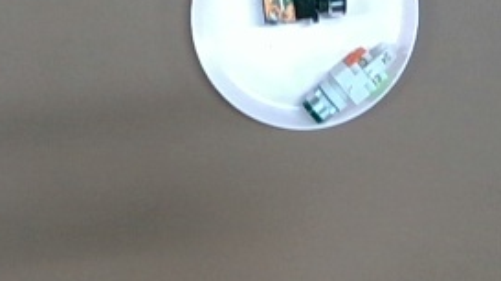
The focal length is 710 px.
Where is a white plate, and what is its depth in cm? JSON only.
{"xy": [263, 67], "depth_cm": 60.0}
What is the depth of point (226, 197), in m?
0.63
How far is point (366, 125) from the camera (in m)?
0.61
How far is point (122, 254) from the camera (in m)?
0.64
